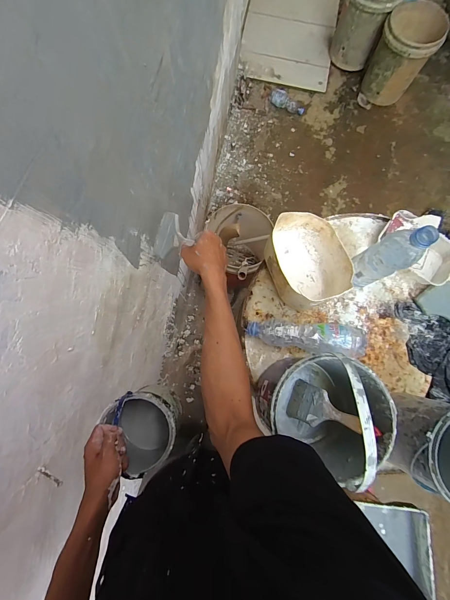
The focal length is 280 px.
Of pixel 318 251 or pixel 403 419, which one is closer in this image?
pixel 403 419

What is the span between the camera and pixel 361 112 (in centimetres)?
192.3

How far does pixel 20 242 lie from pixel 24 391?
0.621 feet

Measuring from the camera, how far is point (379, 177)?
1.806 meters

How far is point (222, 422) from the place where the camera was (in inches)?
15.64

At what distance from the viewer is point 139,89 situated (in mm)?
536

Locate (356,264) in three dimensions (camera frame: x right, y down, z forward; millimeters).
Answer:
(271, -73, 583)

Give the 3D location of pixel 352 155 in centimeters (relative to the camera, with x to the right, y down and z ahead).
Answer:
(82.4, -93.8, 183.8)

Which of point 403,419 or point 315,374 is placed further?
point 315,374

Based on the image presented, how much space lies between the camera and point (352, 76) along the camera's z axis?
1.975 m

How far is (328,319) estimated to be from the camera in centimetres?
63.9

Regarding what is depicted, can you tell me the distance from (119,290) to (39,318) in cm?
24.5

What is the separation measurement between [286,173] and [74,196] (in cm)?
167.4

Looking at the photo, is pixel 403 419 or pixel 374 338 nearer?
pixel 403 419

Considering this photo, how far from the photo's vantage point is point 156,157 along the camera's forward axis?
686 millimetres

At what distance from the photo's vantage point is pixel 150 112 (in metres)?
0.601

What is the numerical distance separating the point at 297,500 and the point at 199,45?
47.63 inches

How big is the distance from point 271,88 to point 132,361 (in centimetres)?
205.2

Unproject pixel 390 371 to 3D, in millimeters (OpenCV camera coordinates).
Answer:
(369, 159, 631)

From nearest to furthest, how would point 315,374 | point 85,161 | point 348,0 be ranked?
1. point 85,161
2. point 315,374
3. point 348,0

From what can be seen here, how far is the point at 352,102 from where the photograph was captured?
1939 millimetres

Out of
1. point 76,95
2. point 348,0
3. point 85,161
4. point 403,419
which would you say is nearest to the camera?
point 76,95

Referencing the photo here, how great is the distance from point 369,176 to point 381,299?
4.892ft
